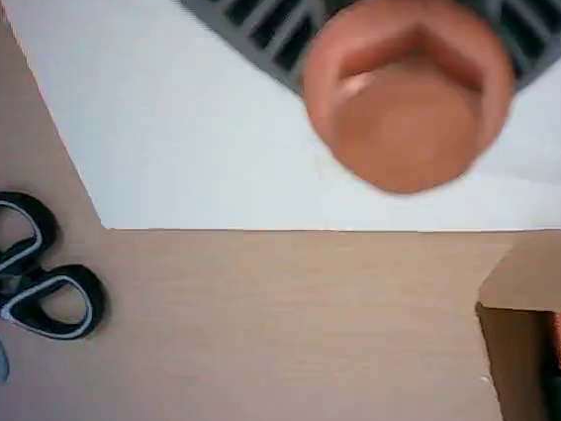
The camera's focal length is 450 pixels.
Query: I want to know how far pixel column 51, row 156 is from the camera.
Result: roughly 7.4 inches
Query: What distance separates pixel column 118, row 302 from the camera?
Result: roughly 8.1 inches
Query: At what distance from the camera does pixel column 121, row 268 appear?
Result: roughly 7.8 inches
